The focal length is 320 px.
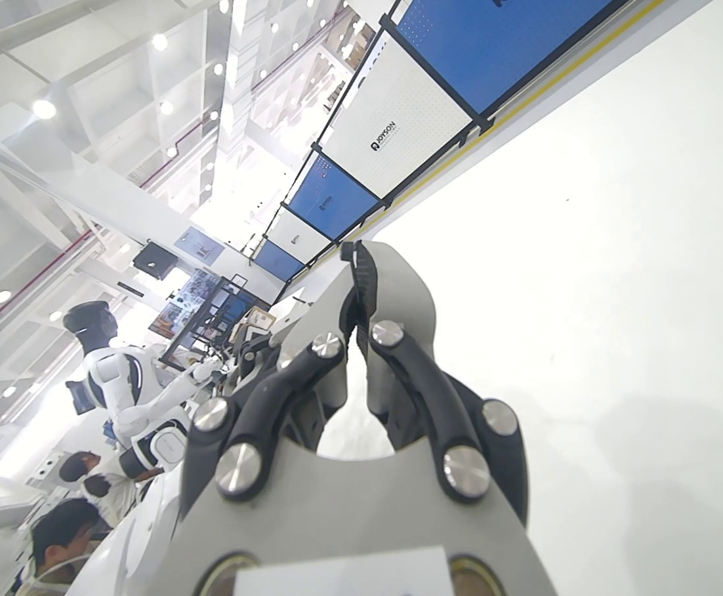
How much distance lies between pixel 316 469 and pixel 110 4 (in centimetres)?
676.6

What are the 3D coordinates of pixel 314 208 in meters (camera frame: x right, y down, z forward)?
(-0.564, -1.200, 3.748)

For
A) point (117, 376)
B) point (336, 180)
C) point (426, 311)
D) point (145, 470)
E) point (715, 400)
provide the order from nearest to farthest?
point (426, 311) → point (715, 400) → point (117, 376) → point (145, 470) → point (336, 180)

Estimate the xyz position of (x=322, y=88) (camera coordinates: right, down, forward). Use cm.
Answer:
(-83.6, -483.8, 627.1)

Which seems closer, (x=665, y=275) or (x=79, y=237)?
(x=665, y=275)

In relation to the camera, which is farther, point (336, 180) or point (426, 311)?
point (336, 180)

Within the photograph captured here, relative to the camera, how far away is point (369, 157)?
9.185 feet

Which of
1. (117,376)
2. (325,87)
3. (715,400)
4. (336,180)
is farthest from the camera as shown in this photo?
(325,87)

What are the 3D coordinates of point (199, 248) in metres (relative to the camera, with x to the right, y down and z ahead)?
(-2.714, -0.890, 4.962)

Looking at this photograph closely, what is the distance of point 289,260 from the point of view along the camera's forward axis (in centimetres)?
487.7

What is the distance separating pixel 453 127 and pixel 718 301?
101.46 inches

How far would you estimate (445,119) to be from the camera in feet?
7.285

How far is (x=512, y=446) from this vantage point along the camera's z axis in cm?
6.7

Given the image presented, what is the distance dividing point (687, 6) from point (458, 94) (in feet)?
3.873

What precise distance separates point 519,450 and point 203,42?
24.669 ft

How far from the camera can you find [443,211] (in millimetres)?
524

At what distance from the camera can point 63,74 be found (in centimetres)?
362.1

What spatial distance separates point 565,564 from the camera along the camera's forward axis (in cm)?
16.7

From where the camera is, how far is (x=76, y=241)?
558.4 centimetres

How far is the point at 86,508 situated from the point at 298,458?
207.0cm

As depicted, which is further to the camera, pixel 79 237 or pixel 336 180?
pixel 79 237

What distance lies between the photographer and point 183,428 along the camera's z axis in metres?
1.515

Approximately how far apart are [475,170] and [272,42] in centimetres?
779.1
